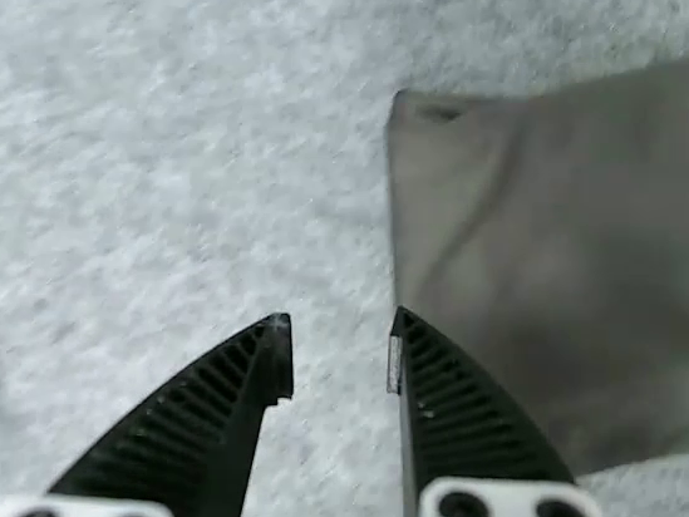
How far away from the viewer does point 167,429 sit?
0.092m

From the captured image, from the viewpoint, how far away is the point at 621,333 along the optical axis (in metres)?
0.235

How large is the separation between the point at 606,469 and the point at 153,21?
0.255m

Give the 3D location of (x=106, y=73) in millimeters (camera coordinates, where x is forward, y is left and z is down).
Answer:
(199, 86, -67)

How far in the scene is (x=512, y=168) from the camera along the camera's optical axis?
213 mm

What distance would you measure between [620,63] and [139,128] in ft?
0.566

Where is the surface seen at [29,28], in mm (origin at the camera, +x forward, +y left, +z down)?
(194, 111, -81)

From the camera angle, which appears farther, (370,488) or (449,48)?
(370,488)

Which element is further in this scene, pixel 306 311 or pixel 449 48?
pixel 306 311

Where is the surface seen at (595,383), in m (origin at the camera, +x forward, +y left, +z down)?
(0.241, -0.102, 0.050)

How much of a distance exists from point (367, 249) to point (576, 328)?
0.089m

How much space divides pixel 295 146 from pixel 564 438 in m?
0.165

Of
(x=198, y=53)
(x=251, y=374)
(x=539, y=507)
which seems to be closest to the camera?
(x=539, y=507)

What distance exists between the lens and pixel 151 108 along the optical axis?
0.667 ft

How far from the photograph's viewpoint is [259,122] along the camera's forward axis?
20.6 centimetres

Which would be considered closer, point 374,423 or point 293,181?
point 293,181

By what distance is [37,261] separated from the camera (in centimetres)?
21.9

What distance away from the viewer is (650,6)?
19.8 centimetres

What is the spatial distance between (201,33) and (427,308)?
133 mm

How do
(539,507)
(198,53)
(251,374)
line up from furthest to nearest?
1. (198,53)
2. (251,374)
3. (539,507)

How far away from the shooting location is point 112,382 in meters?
0.236

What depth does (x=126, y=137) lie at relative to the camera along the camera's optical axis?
0.206m

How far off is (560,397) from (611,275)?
55 mm
